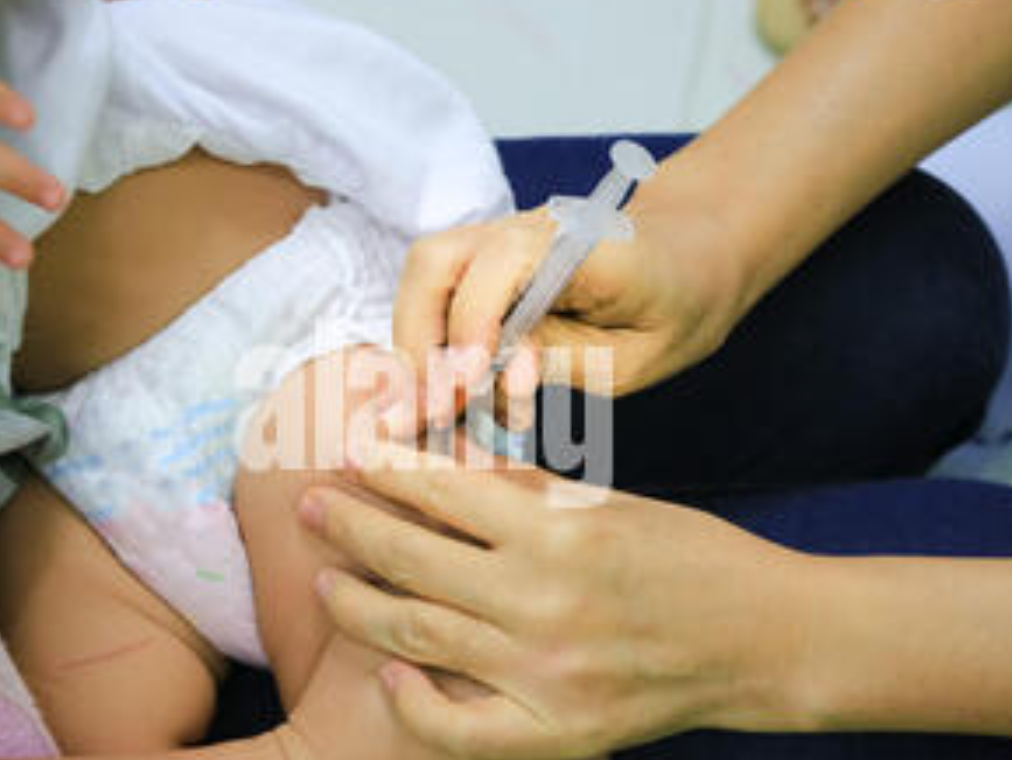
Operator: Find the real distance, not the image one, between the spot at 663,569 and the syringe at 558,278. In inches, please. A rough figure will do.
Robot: The real-world distance between the spot at 663,569 and the syringe at 558,278 is approximately 4 inches.
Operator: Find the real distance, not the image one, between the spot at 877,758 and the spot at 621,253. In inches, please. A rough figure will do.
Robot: The real-world distance between the spot at 877,758 and the spot at 621,253 is approximately 8 inches.
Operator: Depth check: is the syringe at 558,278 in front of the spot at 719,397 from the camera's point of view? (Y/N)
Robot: Y
